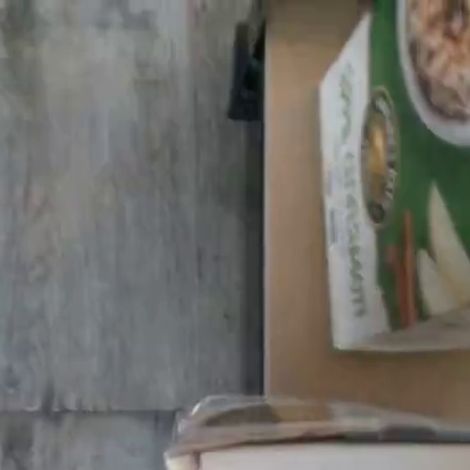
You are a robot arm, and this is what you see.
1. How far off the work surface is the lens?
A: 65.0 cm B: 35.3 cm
B: 35.3 cm
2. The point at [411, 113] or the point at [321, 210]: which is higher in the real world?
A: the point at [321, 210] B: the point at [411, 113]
B: the point at [411, 113]
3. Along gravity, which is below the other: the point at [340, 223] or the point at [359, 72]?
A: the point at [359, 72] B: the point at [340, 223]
B: the point at [340, 223]
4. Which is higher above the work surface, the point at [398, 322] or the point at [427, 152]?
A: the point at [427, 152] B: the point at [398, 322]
A: the point at [427, 152]
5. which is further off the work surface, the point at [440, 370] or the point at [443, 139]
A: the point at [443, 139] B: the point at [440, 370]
A: the point at [443, 139]
